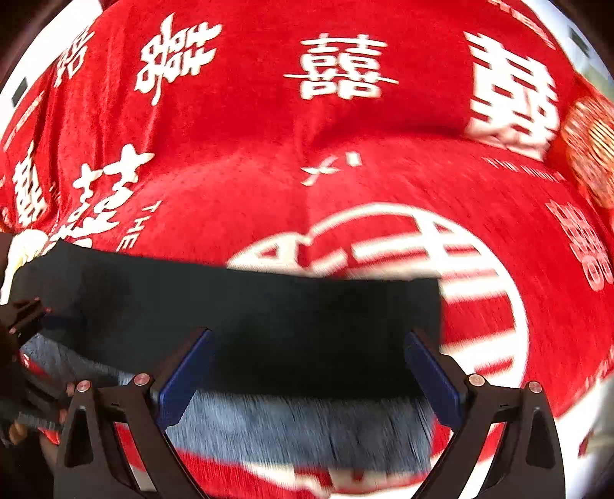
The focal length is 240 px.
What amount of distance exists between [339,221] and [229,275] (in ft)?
0.449

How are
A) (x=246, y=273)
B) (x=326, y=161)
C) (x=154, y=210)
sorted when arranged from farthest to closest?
(x=326, y=161)
(x=154, y=210)
(x=246, y=273)

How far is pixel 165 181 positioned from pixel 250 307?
330 millimetres

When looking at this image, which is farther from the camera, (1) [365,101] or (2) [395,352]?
(1) [365,101]

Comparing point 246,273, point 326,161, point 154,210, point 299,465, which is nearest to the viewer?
point 299,465

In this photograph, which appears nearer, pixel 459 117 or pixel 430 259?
pixel 430 259

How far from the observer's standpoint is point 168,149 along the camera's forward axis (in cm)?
36.8

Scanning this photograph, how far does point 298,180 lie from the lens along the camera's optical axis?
13.43 inches

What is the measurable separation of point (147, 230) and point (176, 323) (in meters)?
0.175

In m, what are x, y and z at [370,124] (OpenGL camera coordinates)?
(0.109, 0.244, -0.364)

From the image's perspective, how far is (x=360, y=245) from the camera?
8.84 inches

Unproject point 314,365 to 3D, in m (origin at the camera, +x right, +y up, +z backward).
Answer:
(0.004, -0.068, -0.144)

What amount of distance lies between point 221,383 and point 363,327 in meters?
0.106

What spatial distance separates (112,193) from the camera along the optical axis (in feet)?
1.209

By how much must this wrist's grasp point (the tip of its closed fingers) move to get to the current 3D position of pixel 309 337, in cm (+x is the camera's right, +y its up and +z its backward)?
(-0.1, -1.4, -2.3)

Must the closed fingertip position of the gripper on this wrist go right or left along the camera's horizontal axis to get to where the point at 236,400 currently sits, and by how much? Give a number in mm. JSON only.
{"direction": "left", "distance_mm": 50}

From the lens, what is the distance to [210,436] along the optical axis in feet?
0.405

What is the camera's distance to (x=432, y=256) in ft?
0.641

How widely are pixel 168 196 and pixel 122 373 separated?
0.881 feet

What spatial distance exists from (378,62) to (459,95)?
6.69 inches

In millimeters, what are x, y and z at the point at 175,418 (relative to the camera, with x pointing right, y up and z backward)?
(-49, -58, -63)

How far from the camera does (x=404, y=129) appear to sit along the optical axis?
0.367 metres

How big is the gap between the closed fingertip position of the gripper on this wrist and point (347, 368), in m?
0.042

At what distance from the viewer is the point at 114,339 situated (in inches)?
5.96

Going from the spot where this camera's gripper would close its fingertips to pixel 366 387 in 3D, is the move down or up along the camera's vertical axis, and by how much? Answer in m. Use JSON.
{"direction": "down", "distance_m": 0.045}

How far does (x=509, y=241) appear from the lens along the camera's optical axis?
191 mm

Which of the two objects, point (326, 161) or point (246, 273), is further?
point (326, 161)
